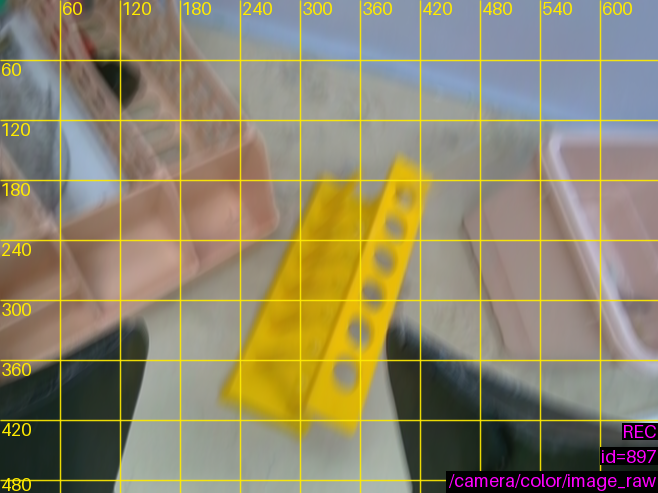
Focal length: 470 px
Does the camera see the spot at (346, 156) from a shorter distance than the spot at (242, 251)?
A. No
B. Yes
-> A
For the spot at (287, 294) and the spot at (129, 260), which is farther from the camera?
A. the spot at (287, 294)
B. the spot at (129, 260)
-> A
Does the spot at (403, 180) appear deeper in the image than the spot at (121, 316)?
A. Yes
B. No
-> A
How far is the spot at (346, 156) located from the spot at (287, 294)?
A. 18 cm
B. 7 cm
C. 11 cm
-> A
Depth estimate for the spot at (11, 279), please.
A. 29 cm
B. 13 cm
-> A
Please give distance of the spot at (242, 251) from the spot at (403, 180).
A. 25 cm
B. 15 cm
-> B
